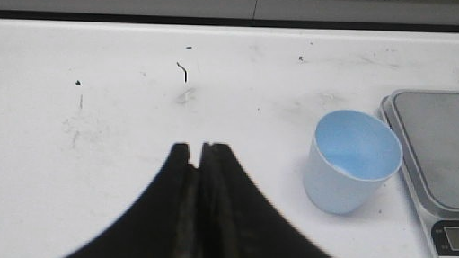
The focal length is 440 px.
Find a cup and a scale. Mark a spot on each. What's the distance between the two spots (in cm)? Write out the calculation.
Cup: pixel (351, 160), depth ≈ 45.0 cm
Scale: pixel (446, 165), depth ≈ 43.1 cm
Difference across the image ≈ 8.5 cm
Depth difference = 45.0 - 43.1 = 1.9 cm
Total distance = √(difference across the image² + depth difference²) = √(8.5² + 1.9²) = 8.7 cm
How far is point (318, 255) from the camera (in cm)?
6.8
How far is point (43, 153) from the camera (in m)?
0.46
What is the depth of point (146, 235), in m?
0.07
